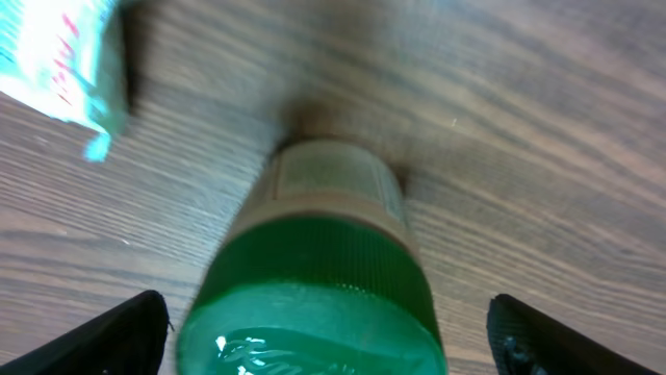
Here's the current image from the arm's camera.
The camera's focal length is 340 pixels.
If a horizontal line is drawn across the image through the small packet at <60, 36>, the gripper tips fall below it.
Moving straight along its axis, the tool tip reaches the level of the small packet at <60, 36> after 3.7 centimetres.
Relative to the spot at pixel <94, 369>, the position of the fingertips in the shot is higher.
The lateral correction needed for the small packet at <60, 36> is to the left.
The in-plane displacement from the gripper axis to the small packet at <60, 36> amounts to 8.0 centimetres to the left and 7.0 centimetres up.
